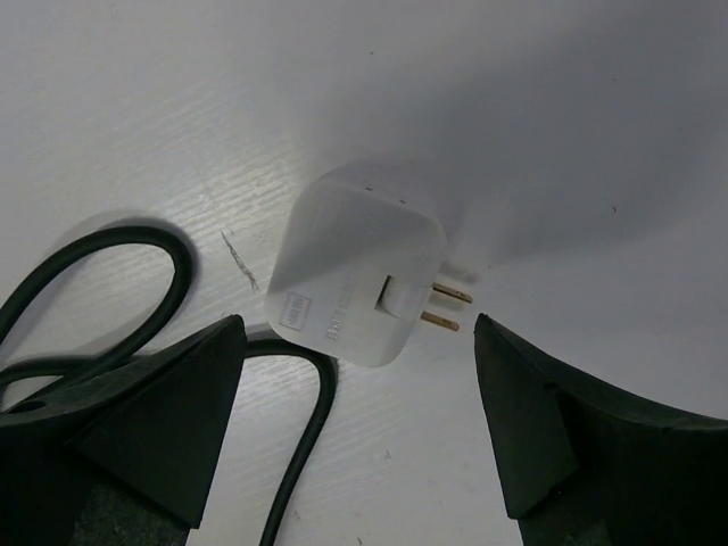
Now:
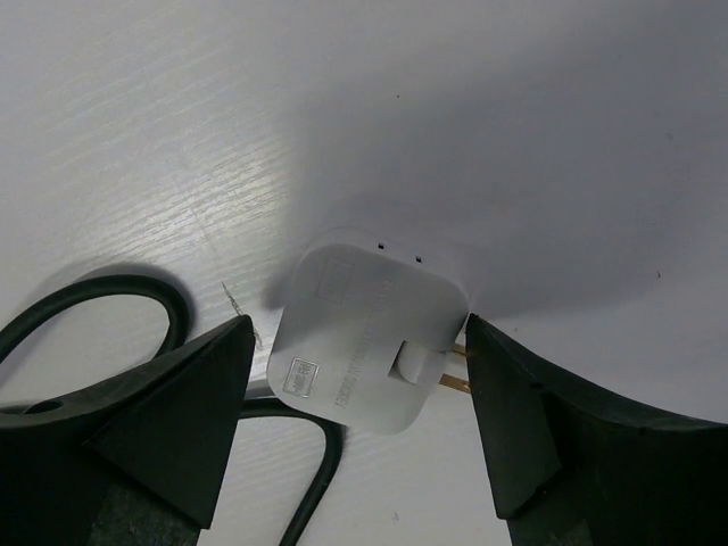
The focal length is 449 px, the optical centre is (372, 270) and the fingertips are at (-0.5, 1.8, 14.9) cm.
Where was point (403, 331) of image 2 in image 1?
[387, 267]
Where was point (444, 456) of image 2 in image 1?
[429, 392]
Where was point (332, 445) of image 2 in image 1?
[326, 383]
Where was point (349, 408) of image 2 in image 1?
[340, 341]
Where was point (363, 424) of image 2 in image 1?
[353, 357]
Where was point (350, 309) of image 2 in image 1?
[339, 246]
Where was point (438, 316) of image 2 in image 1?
[419, 253]
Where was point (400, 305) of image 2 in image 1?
[385, 241]
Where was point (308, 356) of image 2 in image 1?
[302, 291]
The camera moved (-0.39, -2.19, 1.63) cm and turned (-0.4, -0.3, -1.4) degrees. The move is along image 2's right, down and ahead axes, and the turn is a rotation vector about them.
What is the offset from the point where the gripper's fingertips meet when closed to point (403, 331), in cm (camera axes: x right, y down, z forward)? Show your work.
In image 1: (387, 267)
Lens distortion: small
Corrected for the turn = (387, 267) rotated by (0.4, 0.3, 1.4) degrees = (389, 264)
Shift in y = 264 - 331 = -67 px
Pixels from centre = 264 - 270 = -6 px
Depth = (focal length · move down - pixels from centre · move ahead) / shift = (449 · (-2.19) - (-6) · 1.63) / (-67) = (-983.31 - (-9.78)) / (-67) = -973.53 / (-67) = 14.5 cm
Right of the camera = (x - centre x) · depth / focal length = (403 - 372) · 14.5 / 449 = 1.0 cm
Down from the camera = (y - centre y) · depth / focal length = (331 - 270) · 14.5 / 449 = 2.0 cm
Offset = (right, down, depth) - fingertips = (1.0, 2.0, 14.5) - (-0.5, 1.8, 14.9) = (1.5, 0.2, -0.4) cm
Between the fingers? yes
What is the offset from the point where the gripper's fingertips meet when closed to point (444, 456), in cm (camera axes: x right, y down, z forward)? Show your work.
In image 1: (429, 392)
Lens distortion: small
Corrected for the turn = (429, 392) rotated by (0.4, 0.3, 1.4) degrees = (428, 390)
Shift in y = 390 - 456 = -66 px
Pixels from centre = 390 - 270 = 120 px
Depth = (focal length · move down - pixels from centre · move ahead) / shift = (449 · (-2.19) - 120 · 1.63) / (-66) = (-983.31 - 195.6) / (-66) = -1178.91 / (-66) = 17.9 cm
Right of the camera = (x - centre x) · depth / focal length = (444 - 372) · 17.9 / 449 = 2.9 cm
Down from the camera = (y - centre y) · depth / focal length = (456 - 270) · 17.9 / 449 = 7.4 cm
Offset = (right, down, depth) - fingertips = (2.9, 7.4, 17.9) - (-0.5, 1.8, 14.9) = (3.4, 5.6, 3.0) cm
Between the fingers? no
